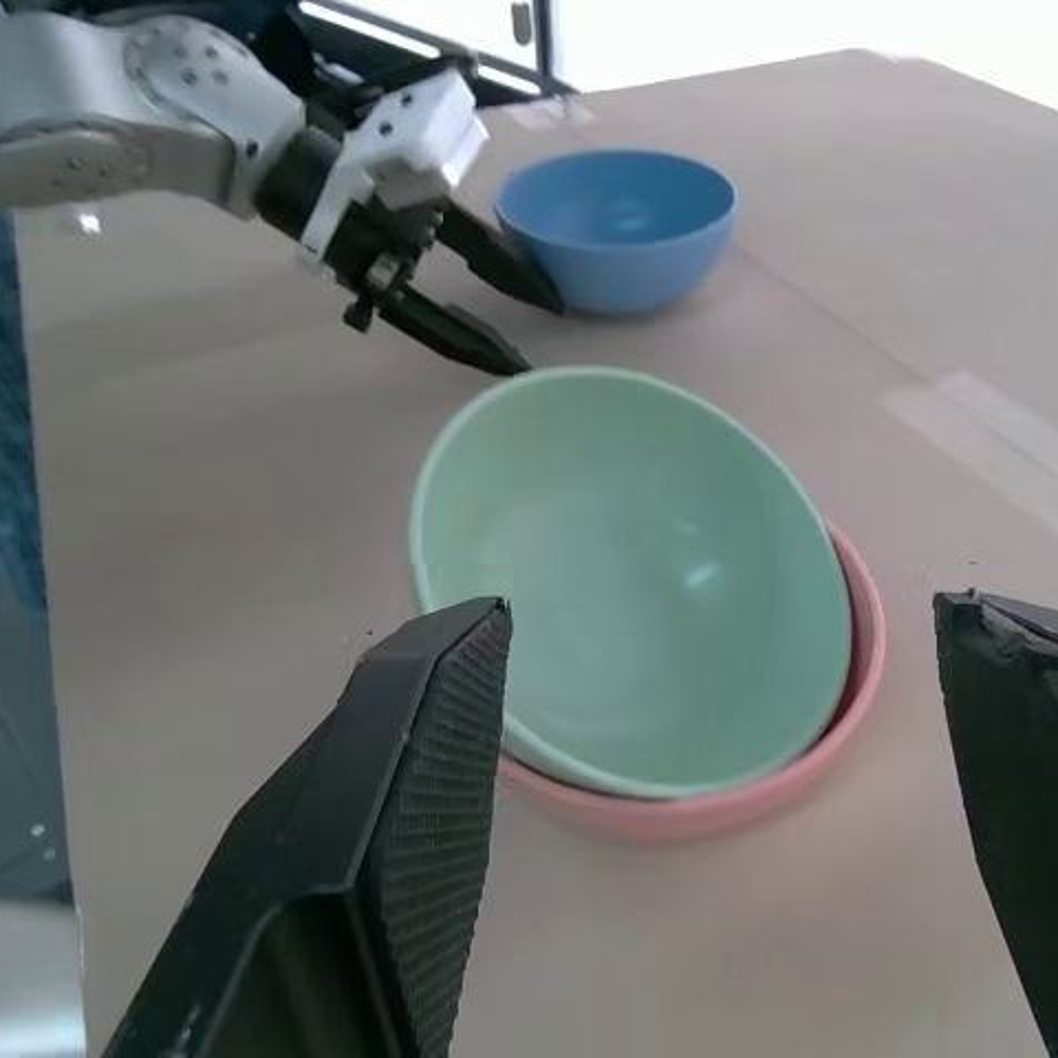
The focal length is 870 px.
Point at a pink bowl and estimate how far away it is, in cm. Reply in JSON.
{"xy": [702, 816], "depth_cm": 23.4}
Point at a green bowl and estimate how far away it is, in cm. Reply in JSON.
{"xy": [666, 567], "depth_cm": 28.6}
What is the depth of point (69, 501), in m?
0.368
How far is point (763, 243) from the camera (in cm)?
55.0
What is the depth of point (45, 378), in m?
0.432
